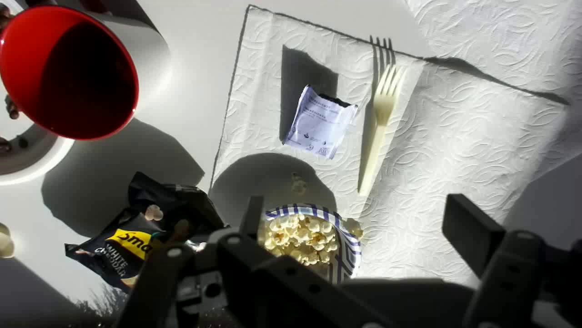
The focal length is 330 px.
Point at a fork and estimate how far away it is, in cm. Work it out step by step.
Location: (388, 87)
Endpoints: (358, 188), (395, 65)
Apparent size = sqrt((395 - 358)**2 + (188 - 65)**2) = 128 px
Actual size ~ 14.8 cm
Depth = focal length * actual size / apparent size = 330 * 14.8 / 128 = 38.2 cm
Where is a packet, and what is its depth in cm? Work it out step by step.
Location: (324, 114)
Endpoints: (295, 114), (344, 134)
Apparent size = sqrt((344 - 295)**2 + (134 - 114)**2) = 53 px
Actual size ~ 5.8 cm
Depth = focal length * actual size / apparent size = 330 * 5.8 / 53 = 36.1 cm
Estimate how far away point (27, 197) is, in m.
0.40
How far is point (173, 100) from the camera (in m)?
0.36
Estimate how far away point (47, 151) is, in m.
0.37
